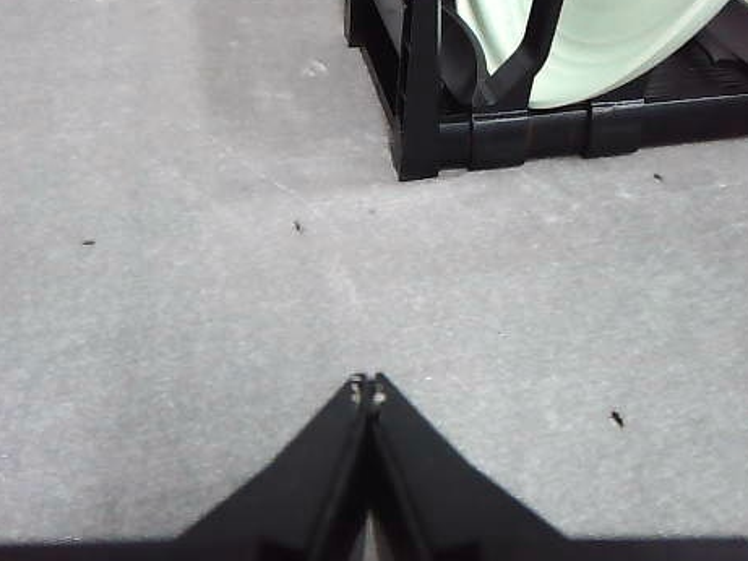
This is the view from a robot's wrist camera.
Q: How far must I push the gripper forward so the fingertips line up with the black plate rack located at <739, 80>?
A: 22.2 centimetres
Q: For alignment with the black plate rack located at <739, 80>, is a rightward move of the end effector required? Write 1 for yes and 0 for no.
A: 1
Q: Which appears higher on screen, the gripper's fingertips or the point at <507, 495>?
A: the gripper's fingertips
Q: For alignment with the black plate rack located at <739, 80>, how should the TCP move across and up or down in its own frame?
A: right 16.6 centimetres and up 2.7 centimetres
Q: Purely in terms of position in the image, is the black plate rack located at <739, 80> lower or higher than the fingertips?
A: higher
